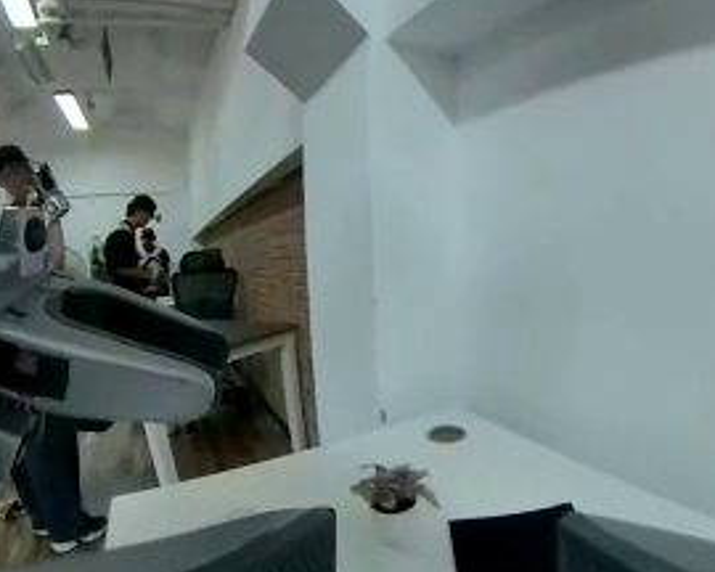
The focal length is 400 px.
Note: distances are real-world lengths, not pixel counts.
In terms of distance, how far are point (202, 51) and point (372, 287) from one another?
3983 mm

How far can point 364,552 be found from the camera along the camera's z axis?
1.238ft

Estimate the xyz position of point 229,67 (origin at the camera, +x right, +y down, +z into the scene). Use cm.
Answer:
(-90.7, -146.2, 258.5)

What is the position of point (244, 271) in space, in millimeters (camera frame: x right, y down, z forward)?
(-854, -114, 3083)

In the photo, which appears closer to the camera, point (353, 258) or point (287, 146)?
point (353, 258)

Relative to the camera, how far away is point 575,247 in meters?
0.546

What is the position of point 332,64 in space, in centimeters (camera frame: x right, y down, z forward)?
(-7.1, -49.5, 86.0)

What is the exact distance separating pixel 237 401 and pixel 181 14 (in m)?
2.891

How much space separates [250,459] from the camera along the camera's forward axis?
2.180m

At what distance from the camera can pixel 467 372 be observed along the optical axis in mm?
799

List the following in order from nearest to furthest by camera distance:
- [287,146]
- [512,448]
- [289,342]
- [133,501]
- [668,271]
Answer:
[668,271]
[133,501]
[512,448]
[287,146]
[289,342]

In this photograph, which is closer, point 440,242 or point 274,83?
point 440,242

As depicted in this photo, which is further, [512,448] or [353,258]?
[353,258]

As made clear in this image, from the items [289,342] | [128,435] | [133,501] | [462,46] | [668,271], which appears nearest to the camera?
[668,271]

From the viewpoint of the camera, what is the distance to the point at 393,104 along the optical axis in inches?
29.25

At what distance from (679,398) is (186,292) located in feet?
10.751

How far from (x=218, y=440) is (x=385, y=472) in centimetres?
240.8

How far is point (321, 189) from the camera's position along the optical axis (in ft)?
3.234

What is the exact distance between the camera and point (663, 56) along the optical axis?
387 mm

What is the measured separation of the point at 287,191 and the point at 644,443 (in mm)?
1884

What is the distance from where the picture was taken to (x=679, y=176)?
39.0 cm

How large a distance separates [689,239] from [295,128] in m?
1.277

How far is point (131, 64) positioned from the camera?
3664 mm
